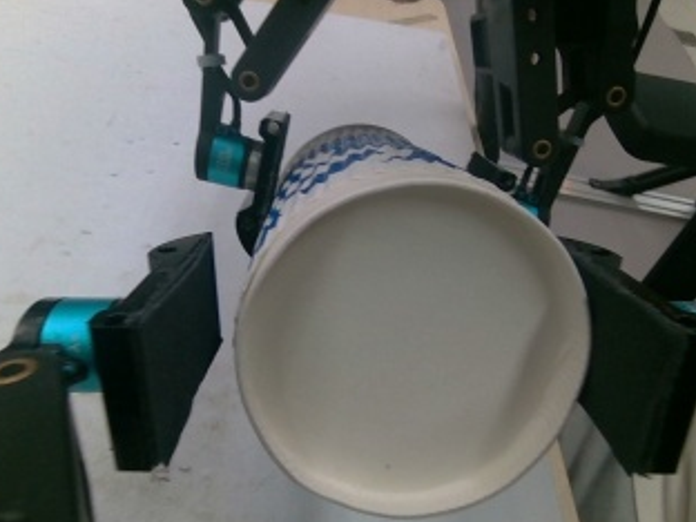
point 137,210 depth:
256 millimetres
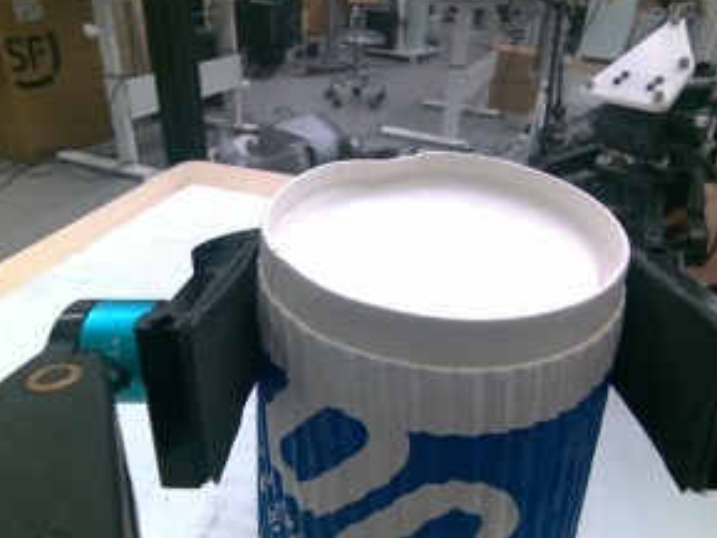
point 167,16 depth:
1224 millimetres
